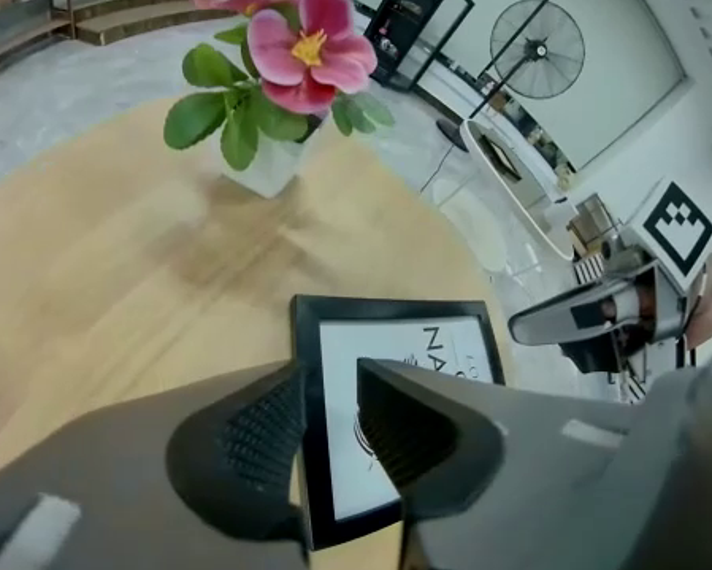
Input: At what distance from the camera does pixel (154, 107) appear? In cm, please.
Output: 15 cm
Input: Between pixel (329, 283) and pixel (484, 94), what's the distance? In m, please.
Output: 3.05 m
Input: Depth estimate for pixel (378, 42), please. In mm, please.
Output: 1412 mm
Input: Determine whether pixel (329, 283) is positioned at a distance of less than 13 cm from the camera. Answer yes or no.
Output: no
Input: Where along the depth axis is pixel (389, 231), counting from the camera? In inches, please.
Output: 9 in
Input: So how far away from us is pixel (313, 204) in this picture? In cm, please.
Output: 20 cm
